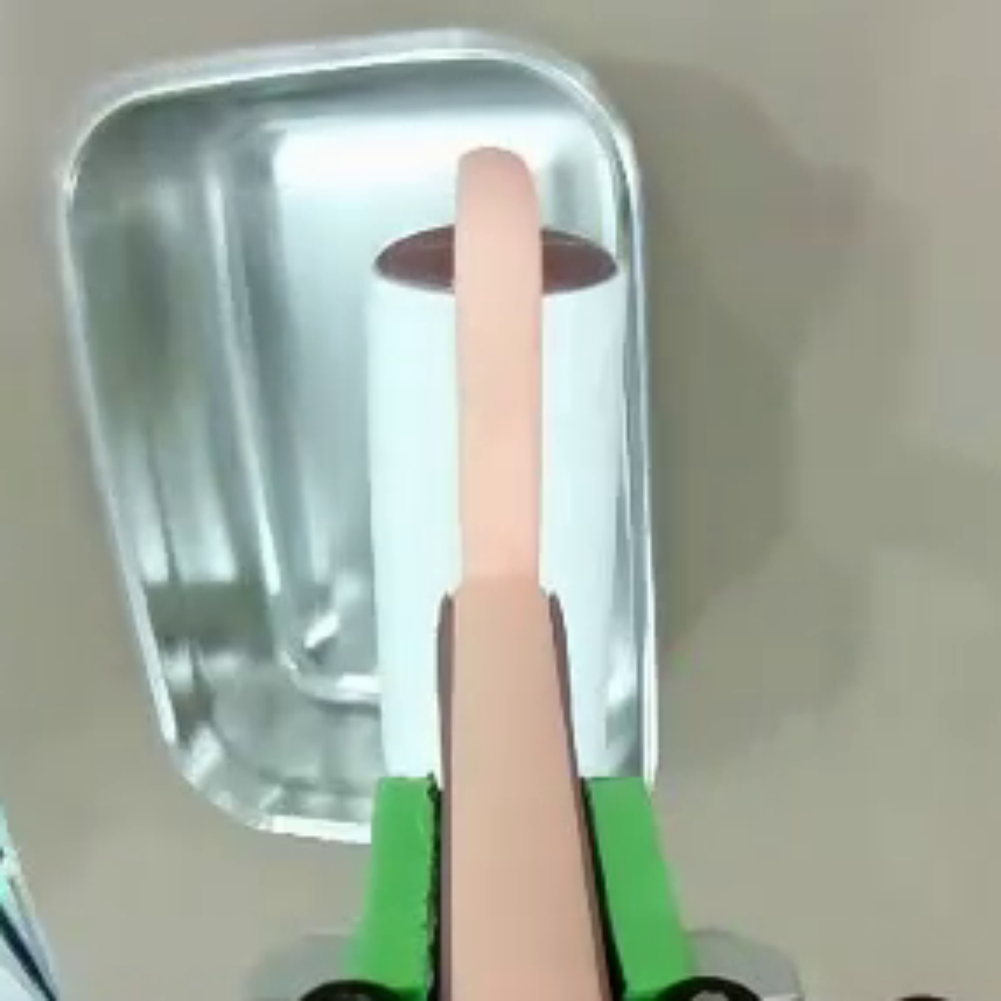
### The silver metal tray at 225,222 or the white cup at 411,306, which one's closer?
the white cup

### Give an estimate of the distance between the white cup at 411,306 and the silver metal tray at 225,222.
13.0 cm

